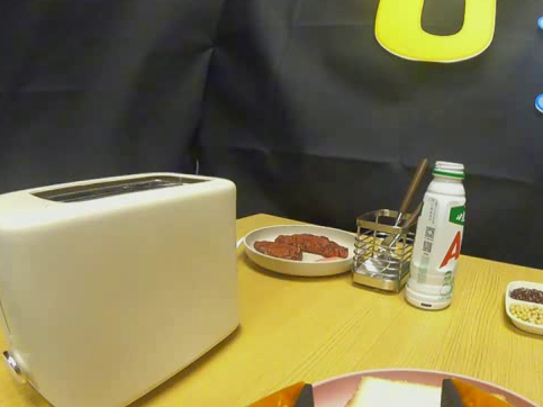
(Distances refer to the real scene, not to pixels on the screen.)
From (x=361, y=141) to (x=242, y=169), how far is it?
329 millimetres

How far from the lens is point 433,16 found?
68.0cm

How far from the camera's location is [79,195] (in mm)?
264

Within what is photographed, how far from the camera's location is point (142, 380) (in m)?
0.241

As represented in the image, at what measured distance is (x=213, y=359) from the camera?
12.17 inches

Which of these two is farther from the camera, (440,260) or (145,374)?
(440,260)

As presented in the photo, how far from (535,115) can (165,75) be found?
0.891 metres

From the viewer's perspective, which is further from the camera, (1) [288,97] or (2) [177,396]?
(1) [288,97]

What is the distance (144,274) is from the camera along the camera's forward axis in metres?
0.245

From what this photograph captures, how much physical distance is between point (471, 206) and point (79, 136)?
900mm

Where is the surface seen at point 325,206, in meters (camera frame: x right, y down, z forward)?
(0.123, 0.007, 0.842)

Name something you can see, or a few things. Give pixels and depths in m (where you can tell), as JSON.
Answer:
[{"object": "wire cutlery holder", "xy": [385, 250]}, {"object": "cream toaster", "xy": [114, 289], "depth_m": 0.222}, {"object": "white bottle", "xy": [436, 240], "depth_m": 0.386}]

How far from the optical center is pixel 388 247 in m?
0.465

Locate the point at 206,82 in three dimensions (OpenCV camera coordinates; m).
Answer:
(-0.210, -0.398, 1.015)

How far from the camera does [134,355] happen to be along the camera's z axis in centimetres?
23.7

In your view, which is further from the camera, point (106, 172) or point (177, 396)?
point (106, 172)

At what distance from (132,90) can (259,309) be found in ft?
2.405

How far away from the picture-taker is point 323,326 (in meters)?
0.370
